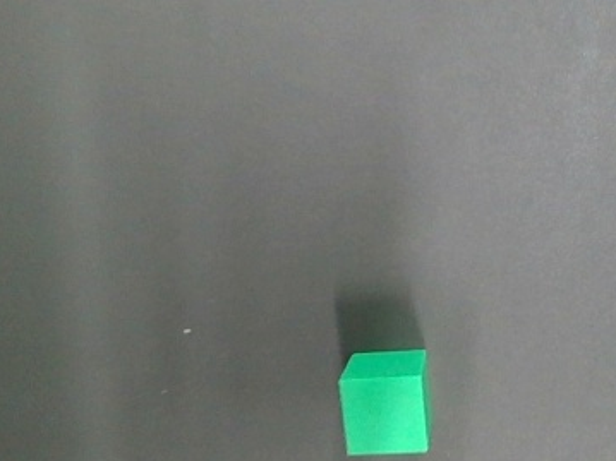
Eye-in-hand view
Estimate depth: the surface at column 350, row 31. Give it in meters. ~0.290m
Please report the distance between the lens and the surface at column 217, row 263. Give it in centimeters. ~31.9cm
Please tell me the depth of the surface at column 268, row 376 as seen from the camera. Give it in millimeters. ~322mm
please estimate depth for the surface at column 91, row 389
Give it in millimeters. ~346mm
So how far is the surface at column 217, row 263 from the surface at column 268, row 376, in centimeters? ~6.0cm
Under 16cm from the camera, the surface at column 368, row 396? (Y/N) N
